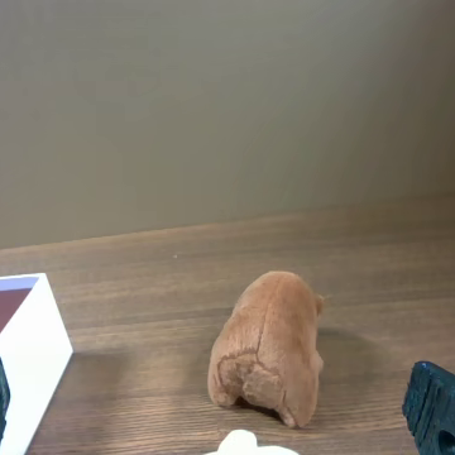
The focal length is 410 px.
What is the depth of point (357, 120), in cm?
57.2
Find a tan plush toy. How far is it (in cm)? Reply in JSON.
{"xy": [266, 364], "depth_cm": 27.5}
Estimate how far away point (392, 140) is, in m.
0.587
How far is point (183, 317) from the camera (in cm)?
42.9
